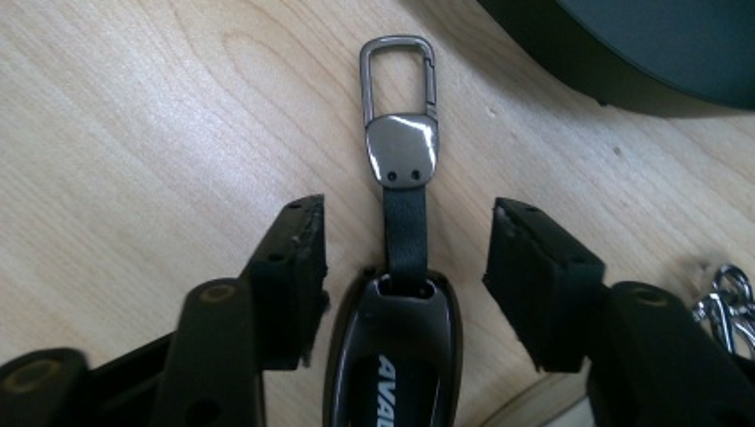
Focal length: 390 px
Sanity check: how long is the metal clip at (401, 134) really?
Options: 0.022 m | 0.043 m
0.043 m
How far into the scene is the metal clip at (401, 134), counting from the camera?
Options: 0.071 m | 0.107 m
0.107 m
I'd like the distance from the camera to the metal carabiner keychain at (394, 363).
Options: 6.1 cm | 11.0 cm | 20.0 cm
11.0 cm
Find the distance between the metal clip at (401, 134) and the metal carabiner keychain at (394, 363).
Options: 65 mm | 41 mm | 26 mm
65 mm
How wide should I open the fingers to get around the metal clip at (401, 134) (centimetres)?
2.0 cm
